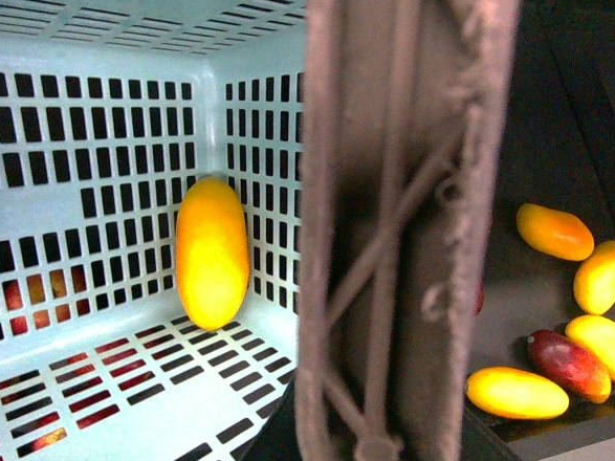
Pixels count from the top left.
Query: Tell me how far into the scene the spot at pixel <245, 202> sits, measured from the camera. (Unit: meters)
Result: 0.318 m
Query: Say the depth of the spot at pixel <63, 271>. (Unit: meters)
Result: 0.283 m
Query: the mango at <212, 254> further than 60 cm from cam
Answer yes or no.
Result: No
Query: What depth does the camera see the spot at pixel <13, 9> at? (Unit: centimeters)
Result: 17.0 cm
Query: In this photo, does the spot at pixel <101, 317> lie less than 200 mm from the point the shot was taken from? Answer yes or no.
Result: No
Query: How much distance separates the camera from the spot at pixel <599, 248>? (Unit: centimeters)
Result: 62.2 cm
